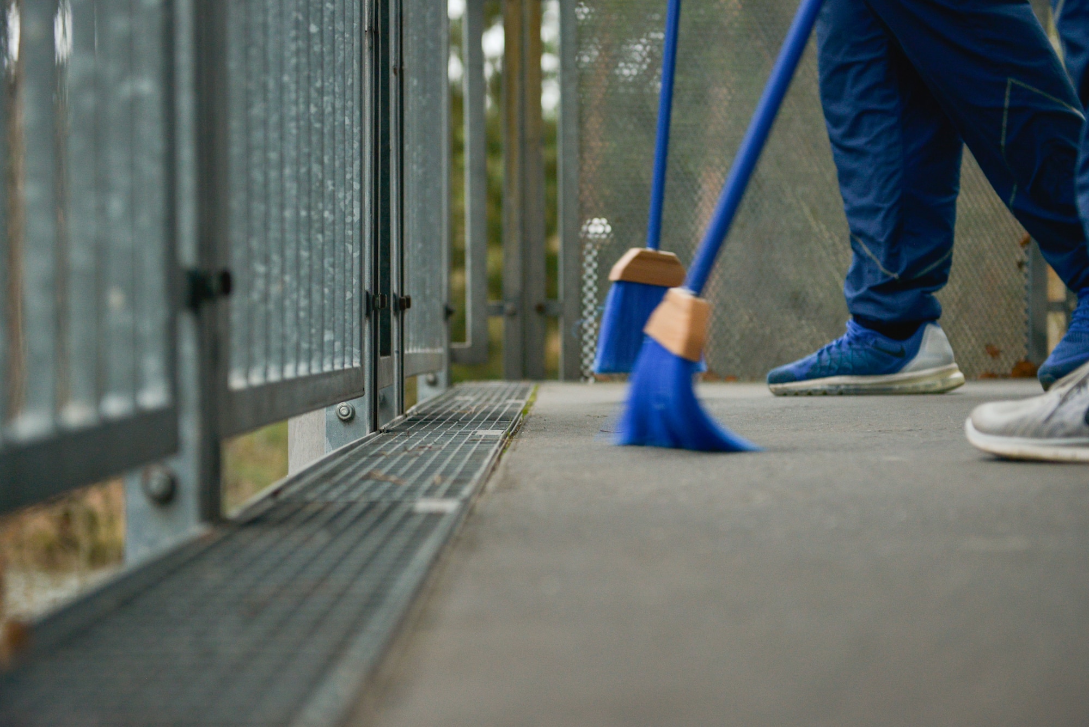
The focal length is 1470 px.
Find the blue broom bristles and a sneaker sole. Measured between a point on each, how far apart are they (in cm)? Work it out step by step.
Blue broom bristles: pixel (671, 407), depth ≈ 166.7 cm
Sneaker sole: pixel (876, 383), depth ≈ 246.0 cm
Offset in the image plane ≈ 41.4 cm
Depth offset = 246.0 - 166.7 = 79.3 cm
Straight-line distance = sqrt(offset in the image plane^2 + depth offset^2) = sqrt(41.4^2 + 79.3^2) = 89.5 cm
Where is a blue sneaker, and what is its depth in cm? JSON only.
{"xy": [872, 366], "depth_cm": 245.6}
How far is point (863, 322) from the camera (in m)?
2.479
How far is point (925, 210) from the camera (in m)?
2.439
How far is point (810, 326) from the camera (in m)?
3.325
